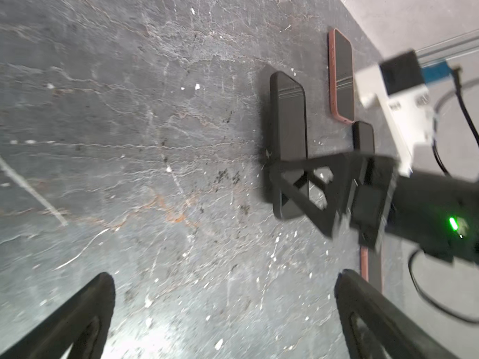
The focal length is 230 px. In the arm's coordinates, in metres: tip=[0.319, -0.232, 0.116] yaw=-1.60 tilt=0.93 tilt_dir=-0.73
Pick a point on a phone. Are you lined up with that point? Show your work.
Phone: pixel (287, 130)
Going straight down, the gripper lands at: (135, 252)
Gap right in the picture ~ 0.153 m
Gap up in the picture ~ 0.109 m
Picture right, in the arm's axes = (cos(yaw), sin(yaw)) = (cos(-1.60), sin(-1.60)) = (-0.029, -1.000)
Picture up, in the arm's axes = (-sin(yaw), cos(yaw)) = (1.000, -0.029)
Move = gap right * picture right + gap up * picture up = 0.153 * (-0.029, -1.000) + 0.109 * (1.000, -0.029) = (0.105, -0.156) m
New position = tip + move = (0.319, -0.232) + (0.105, -0.156) = (0.424, -0.388) m
Length of the move = sqrt(0.105**2 + (-0.156)**2) = 0.188 m
Lined up (within 0.02 m)? 0.188 >= 0.02, so no
